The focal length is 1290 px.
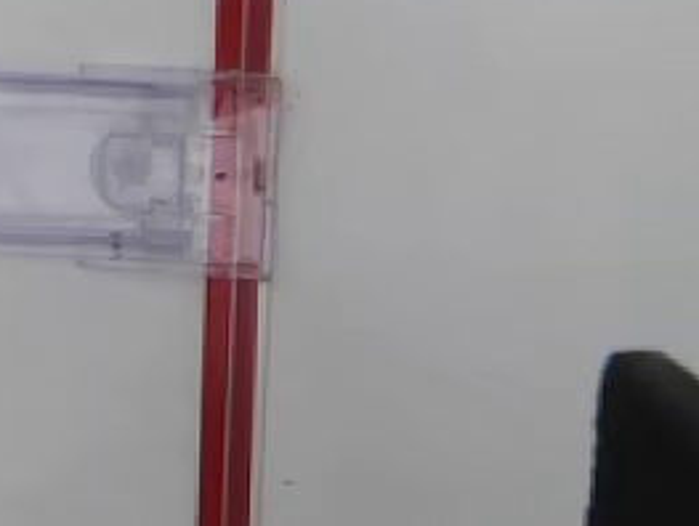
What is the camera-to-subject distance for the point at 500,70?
9.34 inches

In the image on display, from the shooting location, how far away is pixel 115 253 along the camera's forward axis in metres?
0.242

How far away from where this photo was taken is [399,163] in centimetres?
24.2

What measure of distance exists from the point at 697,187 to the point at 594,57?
0.032m

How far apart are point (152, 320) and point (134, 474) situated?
32mm

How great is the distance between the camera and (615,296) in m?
0.255

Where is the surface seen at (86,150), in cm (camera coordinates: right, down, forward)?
(-4.8, -2.0, 23.4)

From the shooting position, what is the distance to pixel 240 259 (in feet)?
0.803

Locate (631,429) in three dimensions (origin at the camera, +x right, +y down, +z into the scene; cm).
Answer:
(2.3, 1.3, 11.5)

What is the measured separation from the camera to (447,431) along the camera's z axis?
26.1 centimetres

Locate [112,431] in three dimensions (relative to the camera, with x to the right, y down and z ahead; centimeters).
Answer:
(-4.6, 3.3, 25.4)

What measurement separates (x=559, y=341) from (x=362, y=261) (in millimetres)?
41

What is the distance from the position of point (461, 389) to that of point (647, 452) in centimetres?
14.8

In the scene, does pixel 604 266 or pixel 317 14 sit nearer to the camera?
pixel 317 14

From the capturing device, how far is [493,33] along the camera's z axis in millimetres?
235

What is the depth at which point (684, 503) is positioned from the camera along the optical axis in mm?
105

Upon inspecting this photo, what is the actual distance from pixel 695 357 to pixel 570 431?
2.7cm

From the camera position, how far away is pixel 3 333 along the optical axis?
0.805ft

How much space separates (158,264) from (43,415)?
0.038 metres
